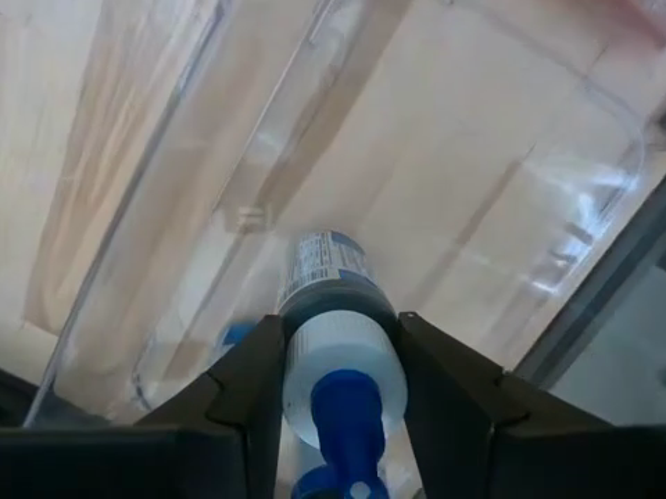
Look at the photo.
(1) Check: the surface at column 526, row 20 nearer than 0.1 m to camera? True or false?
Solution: False.
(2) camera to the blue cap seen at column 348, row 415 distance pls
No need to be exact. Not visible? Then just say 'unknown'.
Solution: 0.08 m, roughly.
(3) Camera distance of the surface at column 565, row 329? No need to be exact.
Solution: The camera is 0.21 m from the surface at column 565, row 329.
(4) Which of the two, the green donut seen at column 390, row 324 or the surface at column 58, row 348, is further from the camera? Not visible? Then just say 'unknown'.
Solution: unknown
